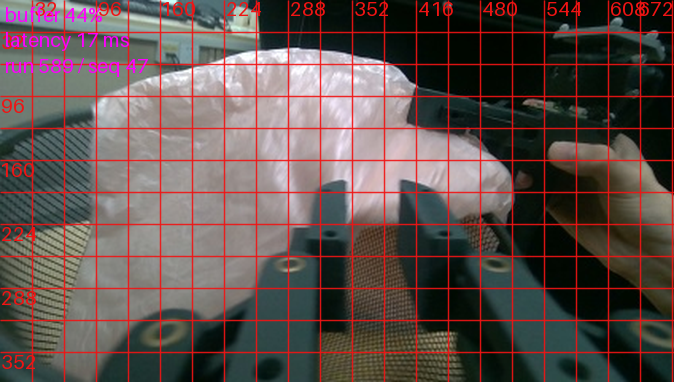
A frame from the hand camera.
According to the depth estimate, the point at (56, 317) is 35.9 cm from the camera.
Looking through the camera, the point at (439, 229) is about 8.3 cm away.
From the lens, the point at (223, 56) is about 161.6 cm away.
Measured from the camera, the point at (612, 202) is 21.8 cm away.
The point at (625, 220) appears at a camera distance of 21.8 cm.
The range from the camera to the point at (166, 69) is 145.5 cm.
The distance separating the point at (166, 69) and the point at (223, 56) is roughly 27.6 cm.
